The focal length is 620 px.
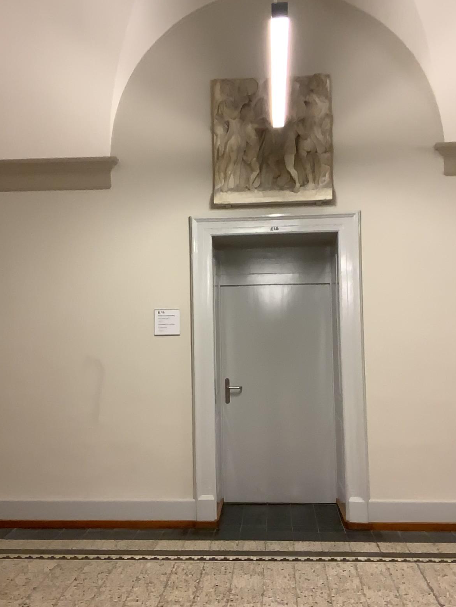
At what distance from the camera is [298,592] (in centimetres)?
368

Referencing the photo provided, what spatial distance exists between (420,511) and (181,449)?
1917mm

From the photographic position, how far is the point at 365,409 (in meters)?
4.92

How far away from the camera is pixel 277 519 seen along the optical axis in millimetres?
5043

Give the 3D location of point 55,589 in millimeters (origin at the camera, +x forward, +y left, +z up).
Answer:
(3801, 1036, -1723)

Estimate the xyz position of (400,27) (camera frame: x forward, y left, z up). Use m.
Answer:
(4.90, -1.39, 2.23)

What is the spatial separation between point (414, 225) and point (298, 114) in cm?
139

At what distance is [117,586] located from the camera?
3.82 metres

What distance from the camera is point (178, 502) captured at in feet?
16.3

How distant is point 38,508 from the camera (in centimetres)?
503

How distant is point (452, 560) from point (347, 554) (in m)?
0.68

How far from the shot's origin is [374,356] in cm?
493

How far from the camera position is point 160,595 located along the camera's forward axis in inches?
145

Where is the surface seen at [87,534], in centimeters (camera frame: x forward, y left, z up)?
(480, 107, -176)

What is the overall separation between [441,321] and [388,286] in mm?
492

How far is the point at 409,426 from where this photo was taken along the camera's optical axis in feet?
16.0
